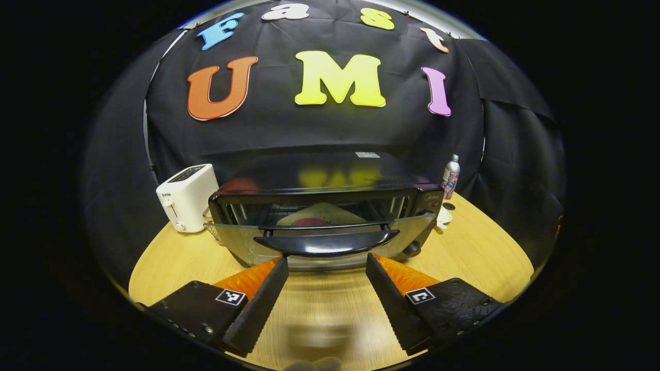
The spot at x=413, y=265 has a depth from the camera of 0.259 m.
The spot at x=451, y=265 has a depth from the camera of 0.236 m.
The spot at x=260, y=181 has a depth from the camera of 0.211 m.
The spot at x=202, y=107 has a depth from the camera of 0.394 m.
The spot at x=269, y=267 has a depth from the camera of 0.116 m.
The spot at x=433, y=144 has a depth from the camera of 0.581 m.
